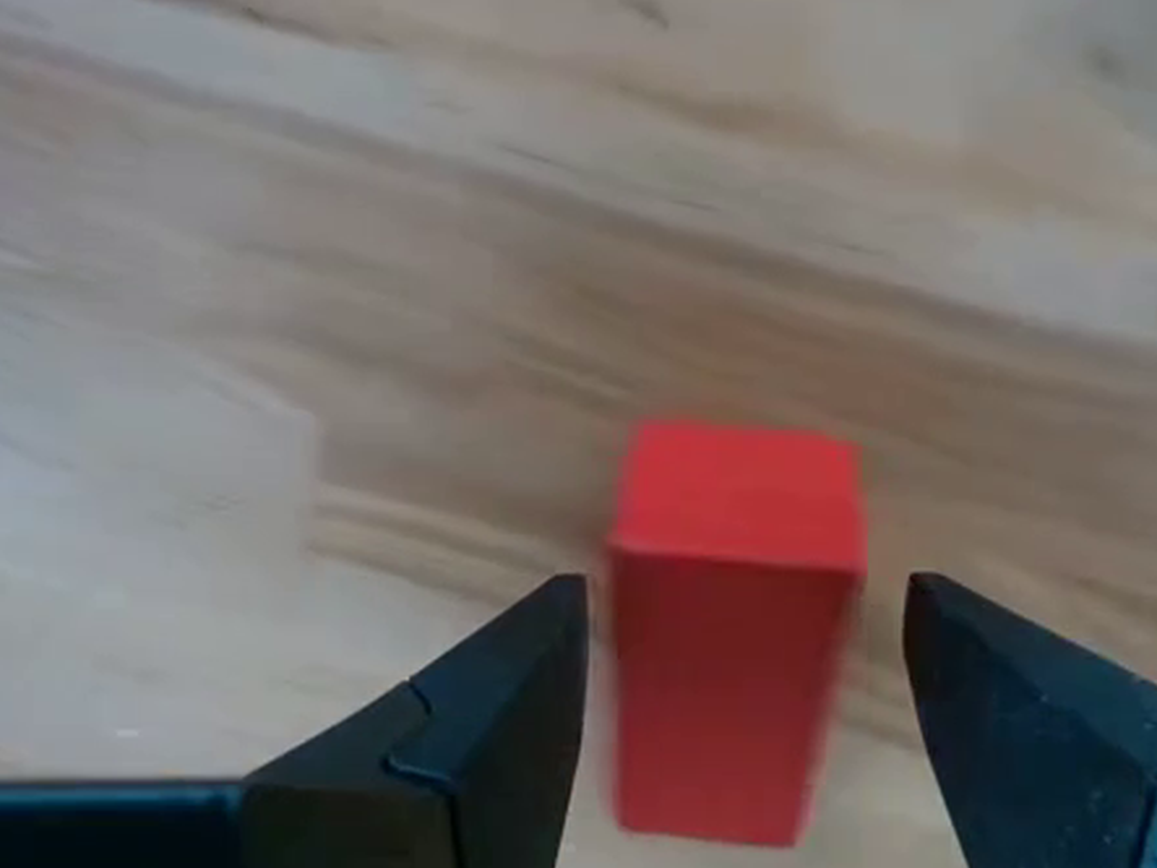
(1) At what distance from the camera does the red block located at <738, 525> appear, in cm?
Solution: I'd say 10.3 cm.
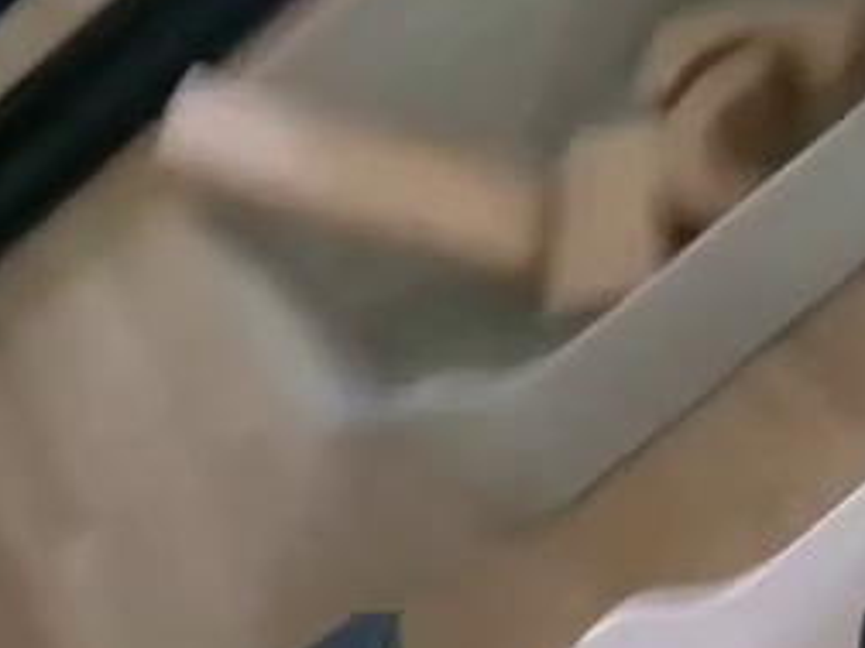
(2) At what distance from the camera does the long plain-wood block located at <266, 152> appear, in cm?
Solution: I'd say 31.6 cm.
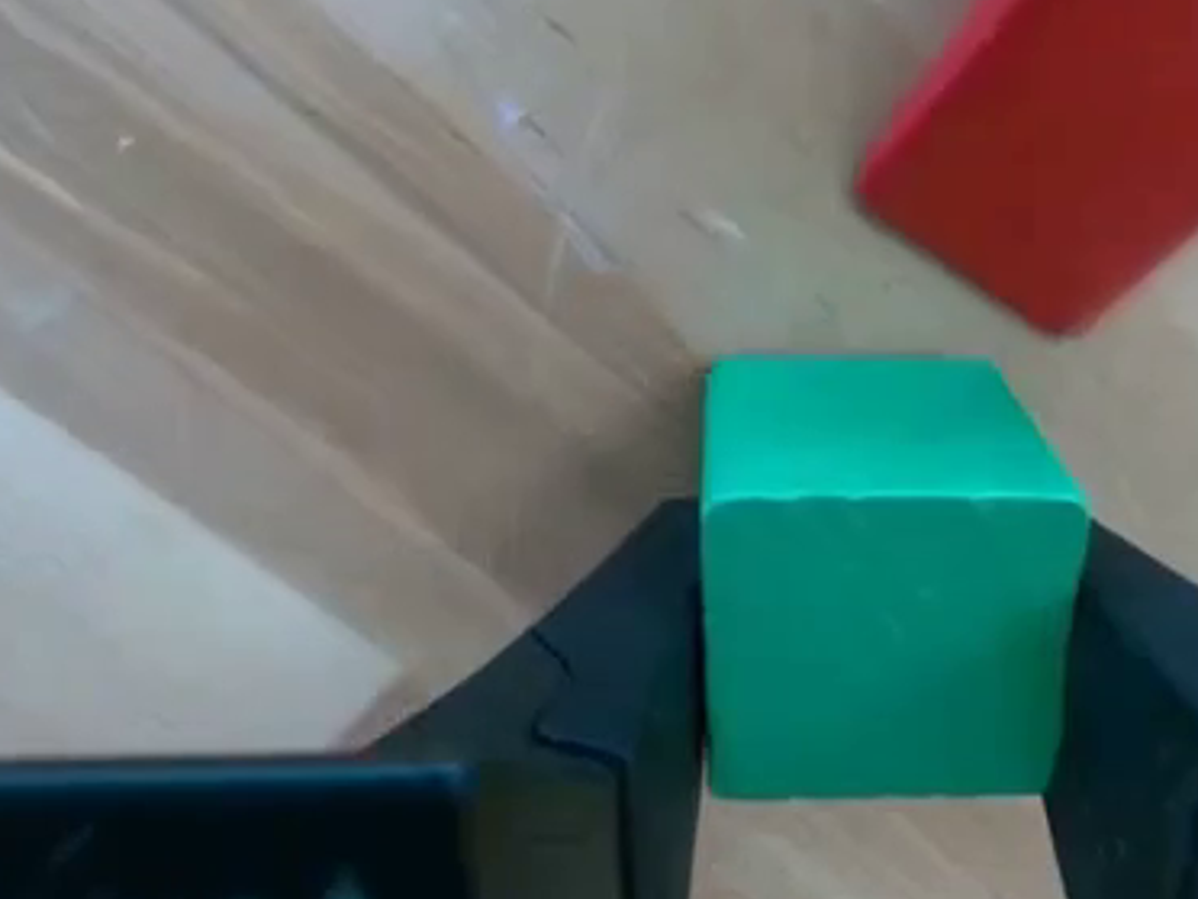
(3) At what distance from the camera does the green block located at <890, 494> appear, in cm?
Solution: I'd say 8.1 cm.
